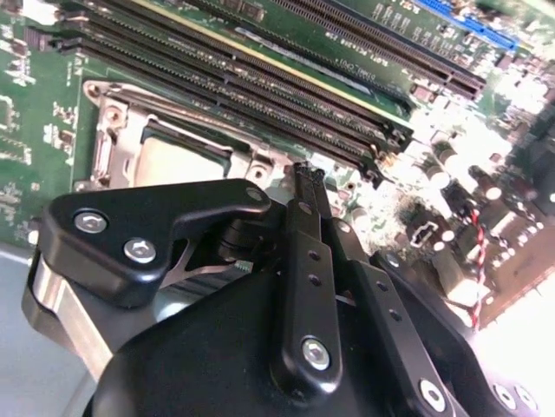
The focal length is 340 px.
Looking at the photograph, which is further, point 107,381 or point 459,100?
point 459,100

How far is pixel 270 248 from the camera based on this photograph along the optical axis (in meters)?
0.111

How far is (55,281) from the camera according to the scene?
7.2 cm

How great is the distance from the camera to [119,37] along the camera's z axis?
5.29 inches

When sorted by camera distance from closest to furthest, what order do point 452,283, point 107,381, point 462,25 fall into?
point 107,381 → point 462,25 → point 452,283

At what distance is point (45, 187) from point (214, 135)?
0.102 m

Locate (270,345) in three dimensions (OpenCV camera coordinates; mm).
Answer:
(-1, 28, 68)

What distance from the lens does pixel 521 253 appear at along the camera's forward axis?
0.160 m

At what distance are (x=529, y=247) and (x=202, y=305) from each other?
15.8 centimetres

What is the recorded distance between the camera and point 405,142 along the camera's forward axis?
0.139 meters

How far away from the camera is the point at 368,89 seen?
0.428ft

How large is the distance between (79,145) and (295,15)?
0.391ft

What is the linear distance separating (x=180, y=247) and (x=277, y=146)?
79 millimetres

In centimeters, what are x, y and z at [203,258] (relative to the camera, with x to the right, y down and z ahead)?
(-2.3, 1.6, 10.6)

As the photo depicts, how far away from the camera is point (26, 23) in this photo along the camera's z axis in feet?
0.454

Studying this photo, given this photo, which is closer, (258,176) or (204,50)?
(204,50)

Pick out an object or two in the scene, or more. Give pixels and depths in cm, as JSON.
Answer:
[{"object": "cpu cover", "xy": [108, 138], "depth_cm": 15.9}]

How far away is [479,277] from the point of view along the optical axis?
0.163 m
